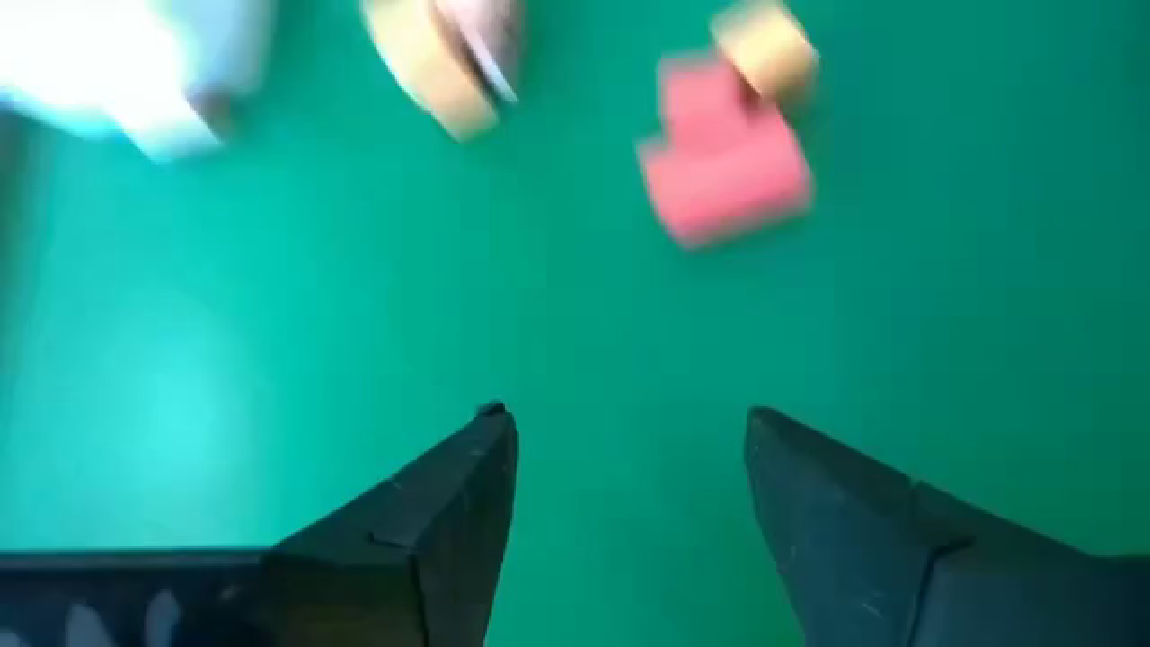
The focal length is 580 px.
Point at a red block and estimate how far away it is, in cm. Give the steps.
Position in the image: (725, 189)
Opposite edges: (652, 200), (803, 159)
Span in the image = √((803 − 652)² + (200 − 159)²) = 156 px
Actual span ≈ 6.9 cm
Depth = focal length × actual span ÷ span in the image = 580 × 6.9 ÷ 156 = 25.7 cm
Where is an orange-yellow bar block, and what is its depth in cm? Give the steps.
Position in the image: (414, 35)
Opposite edges: (400, 82), (462, 43)
Span in the image = √((462 − 400)² + (82 − 43)²) = 73 px
Actual span ≈ 4.3 cm
Depth = focal length × actual span ÷ span in the image = 580 × 4.3 ÷ 73 = 34.2 cm
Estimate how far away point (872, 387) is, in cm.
26.0
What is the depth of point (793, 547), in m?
0.09
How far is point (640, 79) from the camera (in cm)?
32.0
